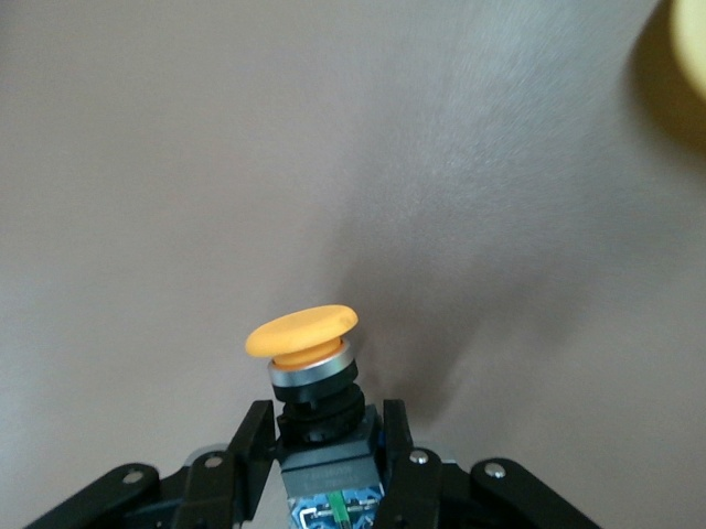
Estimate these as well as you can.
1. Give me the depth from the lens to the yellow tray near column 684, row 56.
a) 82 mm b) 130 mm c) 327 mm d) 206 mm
b
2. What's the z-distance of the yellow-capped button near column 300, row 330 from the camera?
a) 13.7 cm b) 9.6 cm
a
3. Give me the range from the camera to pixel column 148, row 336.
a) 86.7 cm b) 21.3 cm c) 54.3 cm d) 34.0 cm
b
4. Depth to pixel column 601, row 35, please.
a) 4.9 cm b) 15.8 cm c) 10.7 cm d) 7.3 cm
b
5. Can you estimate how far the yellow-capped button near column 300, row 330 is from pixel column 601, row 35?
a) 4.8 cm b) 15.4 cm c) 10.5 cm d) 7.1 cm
b
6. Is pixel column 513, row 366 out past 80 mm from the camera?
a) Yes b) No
a
